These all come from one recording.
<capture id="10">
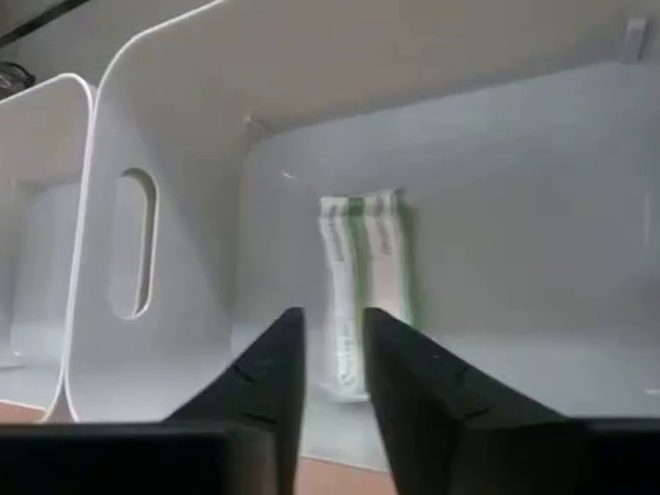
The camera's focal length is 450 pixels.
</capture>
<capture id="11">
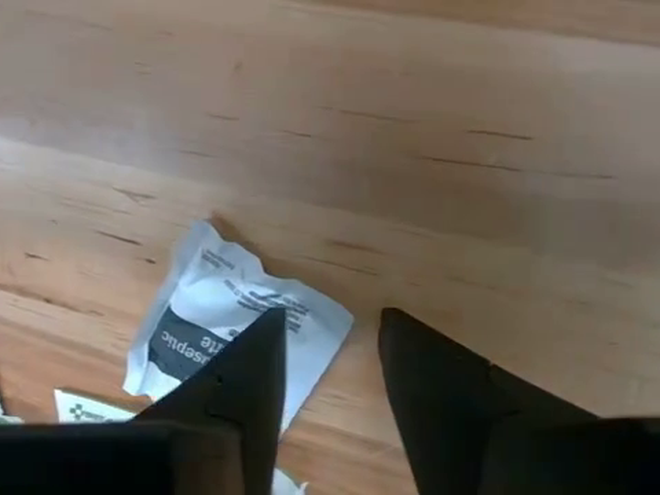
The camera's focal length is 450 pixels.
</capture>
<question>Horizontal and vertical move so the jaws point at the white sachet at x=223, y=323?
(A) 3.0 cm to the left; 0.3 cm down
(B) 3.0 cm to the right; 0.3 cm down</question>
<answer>A</answer>
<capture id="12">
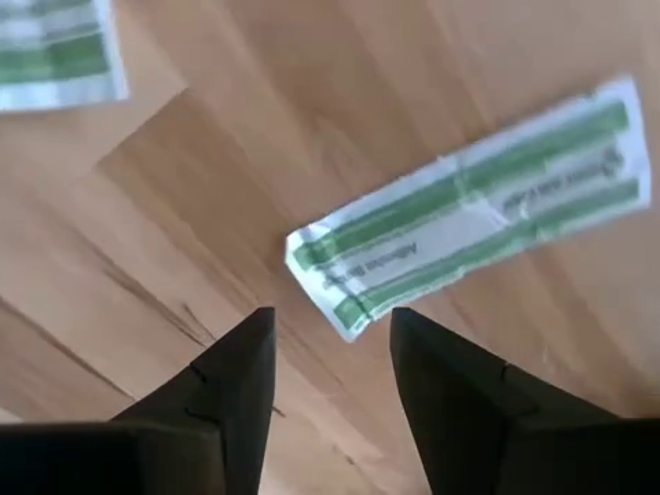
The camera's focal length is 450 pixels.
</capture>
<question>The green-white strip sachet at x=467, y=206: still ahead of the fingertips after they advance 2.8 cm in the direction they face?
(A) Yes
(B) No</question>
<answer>B</answer>
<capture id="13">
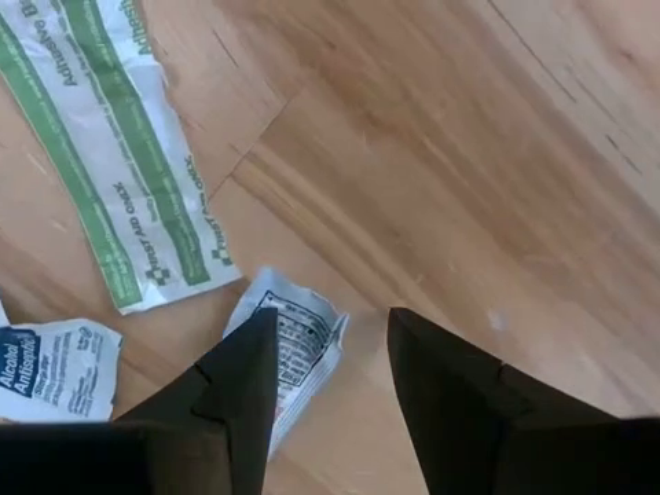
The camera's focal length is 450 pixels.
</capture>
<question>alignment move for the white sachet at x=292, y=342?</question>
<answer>1.2 cm to the left; 0.8 cm down</answer>
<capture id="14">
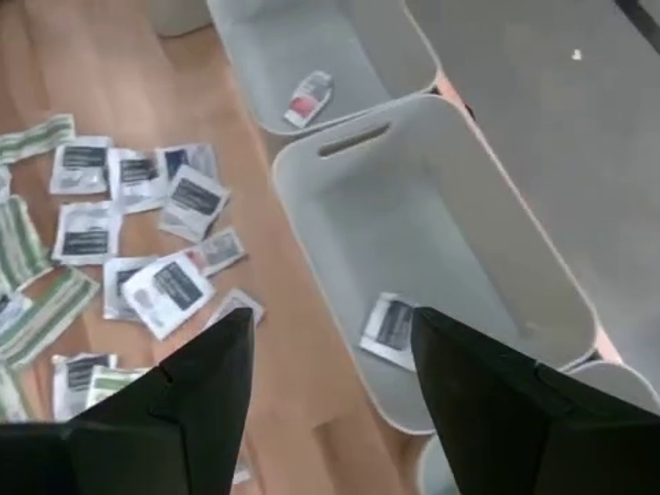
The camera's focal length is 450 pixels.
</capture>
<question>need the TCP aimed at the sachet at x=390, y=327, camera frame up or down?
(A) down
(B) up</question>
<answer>A</answer>
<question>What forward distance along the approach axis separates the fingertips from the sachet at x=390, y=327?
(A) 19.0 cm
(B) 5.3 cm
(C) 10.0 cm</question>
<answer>A</answer>
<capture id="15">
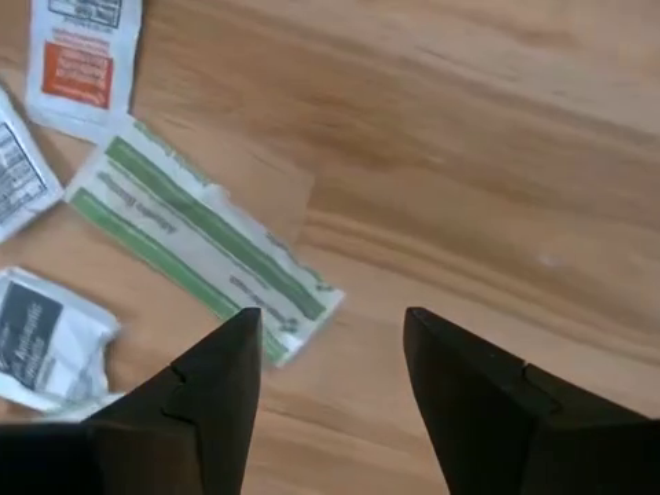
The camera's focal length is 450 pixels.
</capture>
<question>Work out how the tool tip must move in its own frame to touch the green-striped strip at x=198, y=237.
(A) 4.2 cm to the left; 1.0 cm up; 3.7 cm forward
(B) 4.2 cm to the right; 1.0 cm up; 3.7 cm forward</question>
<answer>A</answer>
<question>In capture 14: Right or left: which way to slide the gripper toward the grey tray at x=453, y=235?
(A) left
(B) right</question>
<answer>B</answer>
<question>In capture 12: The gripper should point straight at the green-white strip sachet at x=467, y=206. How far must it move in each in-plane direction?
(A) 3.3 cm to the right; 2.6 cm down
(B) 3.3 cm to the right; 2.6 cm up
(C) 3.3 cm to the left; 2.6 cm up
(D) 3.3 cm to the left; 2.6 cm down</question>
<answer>B</answer>
